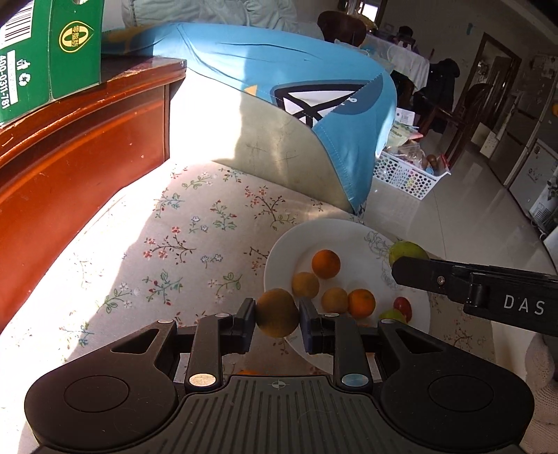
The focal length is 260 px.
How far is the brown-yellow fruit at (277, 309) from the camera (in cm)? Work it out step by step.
True size ≈ 2.8 cm
Opposite edges: (277, 288), (277, 337)
Size in the image = 337 − 288 = 49 px
Distance from the camera = focal length × true size / size in the image = 260 × 2.8 / 49 = 14.9 cm
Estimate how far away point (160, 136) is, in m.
0.35
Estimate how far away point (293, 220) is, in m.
0.34
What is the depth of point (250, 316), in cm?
12.4
